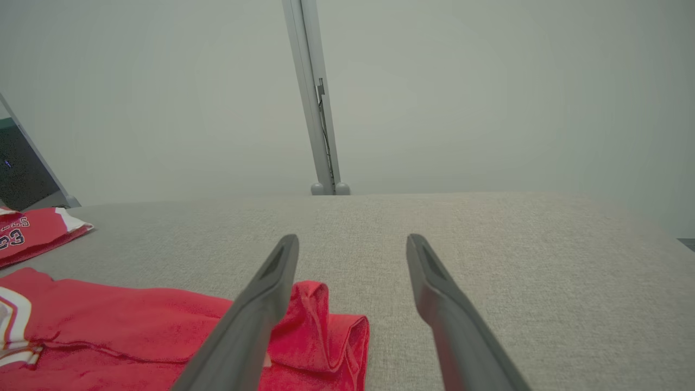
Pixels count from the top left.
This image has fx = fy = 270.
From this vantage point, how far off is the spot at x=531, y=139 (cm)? about 60.5 centimetres
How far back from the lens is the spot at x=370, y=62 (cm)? about 58.1 centimetres
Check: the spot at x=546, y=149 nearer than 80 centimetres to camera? yep
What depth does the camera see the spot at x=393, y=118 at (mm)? about 637 millimetres
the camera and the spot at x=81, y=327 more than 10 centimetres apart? yep
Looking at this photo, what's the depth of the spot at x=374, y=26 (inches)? about 21.4 inches
